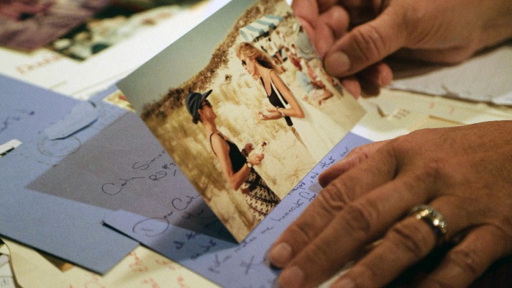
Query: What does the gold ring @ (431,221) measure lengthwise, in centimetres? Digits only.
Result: 2.1
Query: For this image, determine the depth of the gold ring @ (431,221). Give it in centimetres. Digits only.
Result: 22.9
